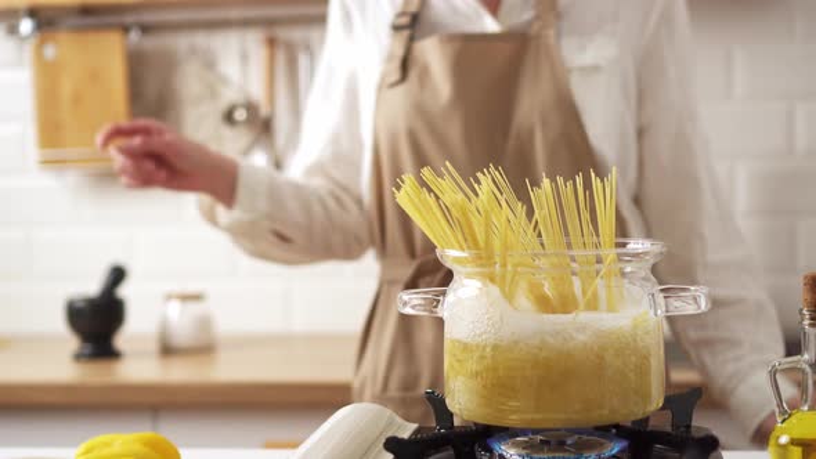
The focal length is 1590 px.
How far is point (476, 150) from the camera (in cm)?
209.8
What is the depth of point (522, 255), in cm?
130.7
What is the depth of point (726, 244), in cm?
206.2
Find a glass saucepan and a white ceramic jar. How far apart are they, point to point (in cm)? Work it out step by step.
Glass saucepan: pixel (553, 333), depth ~ 129.2 cm
White ceramic jar: pixel (186, 324), depth ~ 294.4 cm
Offset in the image plane ~ 53.8 cm
Depth offset = 294.4 - 129.2 = 165.2 cm
Distance = sqrt(offset in the image plane**2 + depth offset**2) = sqrt(53.8**2 + 165.2**2) = 173.7 cm
